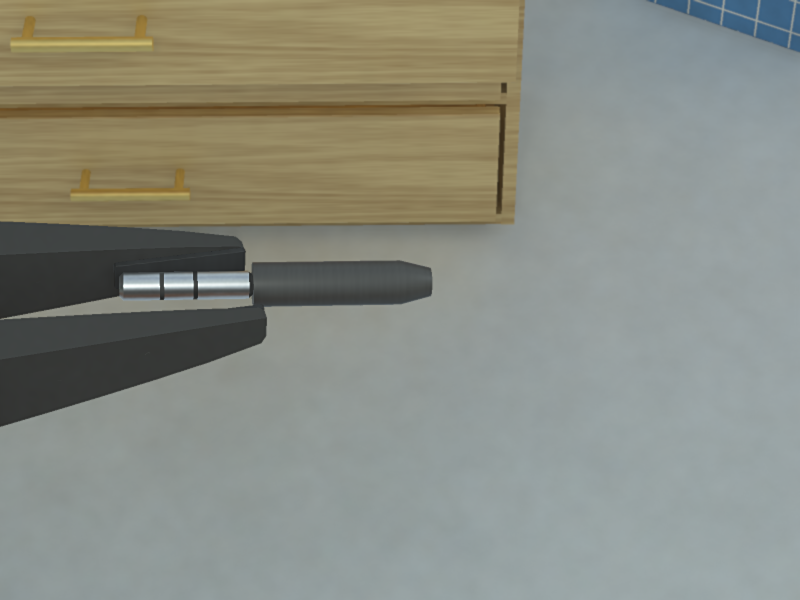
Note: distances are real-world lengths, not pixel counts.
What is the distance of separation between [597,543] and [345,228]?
418 millimetres

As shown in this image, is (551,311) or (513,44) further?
(551,311)

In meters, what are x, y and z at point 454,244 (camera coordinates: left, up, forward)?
(-0.048, 0.049, 1.929)

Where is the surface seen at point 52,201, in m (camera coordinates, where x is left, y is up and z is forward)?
(0.304, 0.086, 1.908)

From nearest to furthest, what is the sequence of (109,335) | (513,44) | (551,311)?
(109,335)
(513,44)
(551,311)

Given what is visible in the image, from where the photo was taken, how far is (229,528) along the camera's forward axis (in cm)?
168.9

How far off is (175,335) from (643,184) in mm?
1545

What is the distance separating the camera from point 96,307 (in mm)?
1870

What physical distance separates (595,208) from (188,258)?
149.0cm

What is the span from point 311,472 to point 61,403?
1.26 m

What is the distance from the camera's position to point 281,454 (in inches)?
68.72

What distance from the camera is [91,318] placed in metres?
0.47

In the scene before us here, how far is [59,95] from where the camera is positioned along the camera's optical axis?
1.83 m

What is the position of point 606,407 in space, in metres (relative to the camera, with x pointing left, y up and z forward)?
(-0.169, -0.088, 1.784)

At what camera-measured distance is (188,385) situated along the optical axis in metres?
1.80

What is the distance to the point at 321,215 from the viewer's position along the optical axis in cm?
192.4

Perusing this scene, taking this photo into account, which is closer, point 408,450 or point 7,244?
point 7,244

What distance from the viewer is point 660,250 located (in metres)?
1.92

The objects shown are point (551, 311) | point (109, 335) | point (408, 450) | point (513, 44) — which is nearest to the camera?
point (109, 335)

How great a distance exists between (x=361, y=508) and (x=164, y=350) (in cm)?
124.0

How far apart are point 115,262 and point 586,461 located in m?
1.27

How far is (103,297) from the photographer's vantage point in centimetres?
49.7
